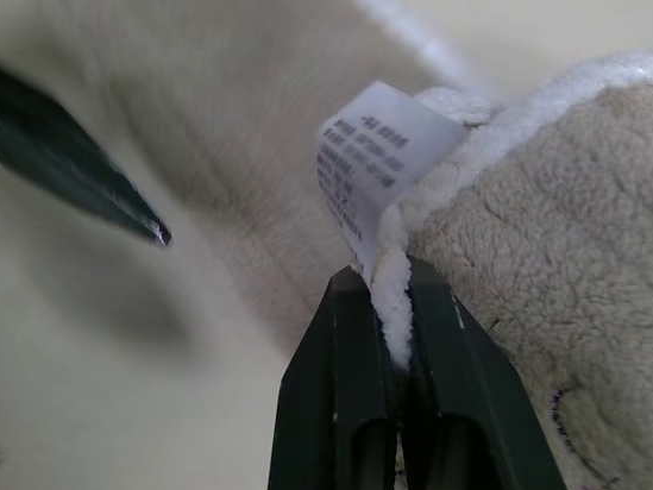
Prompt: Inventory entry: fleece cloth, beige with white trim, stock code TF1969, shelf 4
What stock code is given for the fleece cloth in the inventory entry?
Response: TF1969

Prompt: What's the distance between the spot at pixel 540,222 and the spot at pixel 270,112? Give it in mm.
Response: 84 mm or so.

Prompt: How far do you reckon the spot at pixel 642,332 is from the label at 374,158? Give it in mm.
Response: Around 55 mm.

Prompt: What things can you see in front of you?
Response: I can see dark gripper jaws, fuzzy beige fabric with white edging, a white printed tag, a dark pointed object and a pale surface.

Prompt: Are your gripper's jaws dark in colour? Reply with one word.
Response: Yes

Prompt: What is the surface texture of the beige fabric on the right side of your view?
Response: Soft and fuzzy

